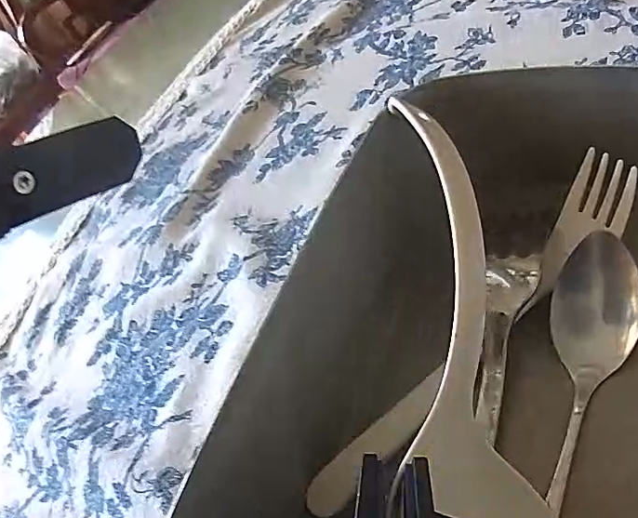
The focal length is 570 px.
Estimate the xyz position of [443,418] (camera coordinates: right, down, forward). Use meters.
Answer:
(0.029, 0.038, 0.131)

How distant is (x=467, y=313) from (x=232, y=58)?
1.300 ft

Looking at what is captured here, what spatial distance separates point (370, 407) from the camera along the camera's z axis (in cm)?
18.3

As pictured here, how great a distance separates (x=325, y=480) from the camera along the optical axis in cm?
16.6

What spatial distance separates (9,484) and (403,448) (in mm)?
230

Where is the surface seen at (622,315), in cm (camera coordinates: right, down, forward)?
(8.6, 1.5, 14.6)

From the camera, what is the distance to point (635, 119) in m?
0.158

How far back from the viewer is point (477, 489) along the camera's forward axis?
4.85 inches

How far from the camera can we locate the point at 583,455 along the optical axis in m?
0.139

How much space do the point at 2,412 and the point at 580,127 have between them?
341 millimetres

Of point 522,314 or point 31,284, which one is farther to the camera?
point 31,284

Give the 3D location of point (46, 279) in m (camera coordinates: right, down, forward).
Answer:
(-0.197, 0.009, 0.382)

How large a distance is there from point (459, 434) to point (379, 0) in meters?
0.366

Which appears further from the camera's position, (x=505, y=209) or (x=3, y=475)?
(x=3, y=475)

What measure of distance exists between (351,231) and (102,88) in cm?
59.1

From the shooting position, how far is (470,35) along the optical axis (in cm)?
30.7

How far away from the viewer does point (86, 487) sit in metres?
0.229

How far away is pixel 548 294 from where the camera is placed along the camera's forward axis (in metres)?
0.175

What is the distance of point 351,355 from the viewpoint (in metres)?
0.181

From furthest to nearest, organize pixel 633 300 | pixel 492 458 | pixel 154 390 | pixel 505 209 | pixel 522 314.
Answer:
1. pixel 154 390
2. pixel 505 209
3. pixel 522 314
4. pixel 633 300
5. pixel 492 458

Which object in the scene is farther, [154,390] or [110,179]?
[154,390]

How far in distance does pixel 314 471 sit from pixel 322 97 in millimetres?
238

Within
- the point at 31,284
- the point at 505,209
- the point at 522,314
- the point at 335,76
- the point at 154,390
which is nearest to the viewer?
the point at 522,314
